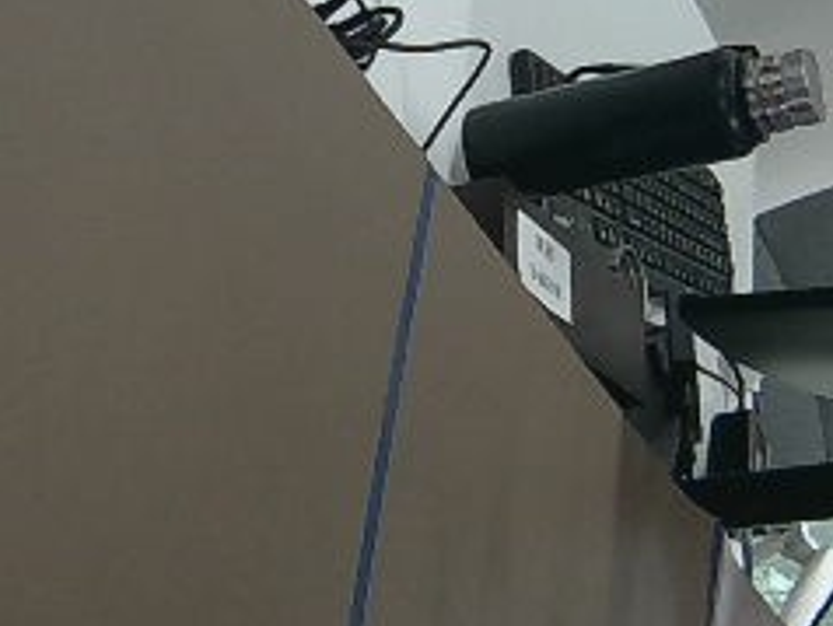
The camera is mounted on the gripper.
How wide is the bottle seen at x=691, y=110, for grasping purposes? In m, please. 0.065m.
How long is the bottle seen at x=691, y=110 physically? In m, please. 0.225m.
